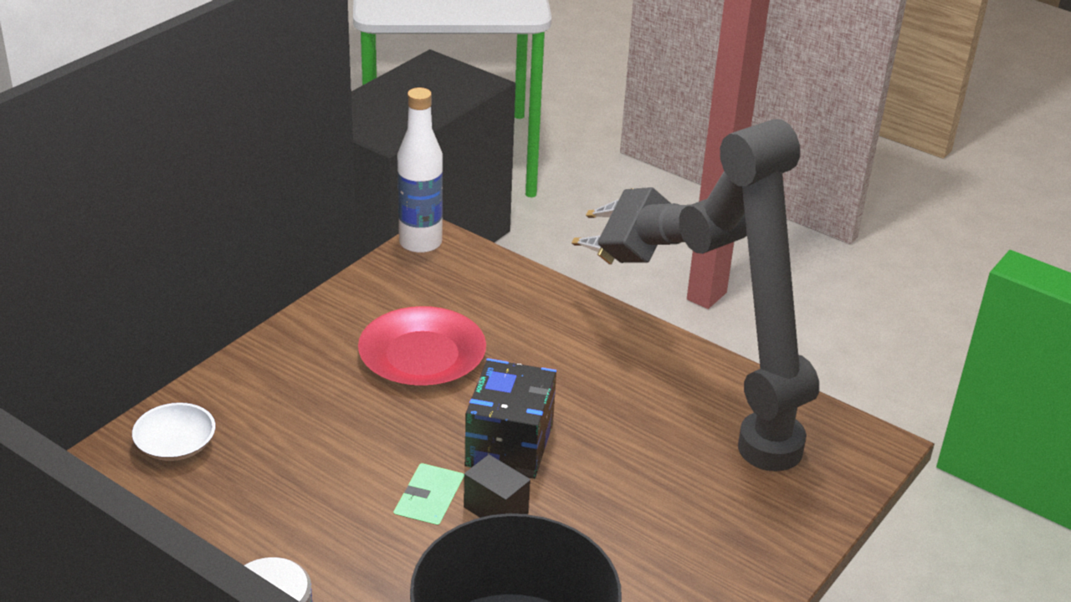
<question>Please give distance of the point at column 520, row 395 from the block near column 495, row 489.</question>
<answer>0.13m</answer>
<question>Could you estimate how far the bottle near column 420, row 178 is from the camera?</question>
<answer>1.96m</answer>
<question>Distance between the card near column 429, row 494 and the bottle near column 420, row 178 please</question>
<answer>0.49m</answer>
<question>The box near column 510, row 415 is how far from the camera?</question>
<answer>1.64m</answer>
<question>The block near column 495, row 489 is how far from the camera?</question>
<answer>1.59m</answer>
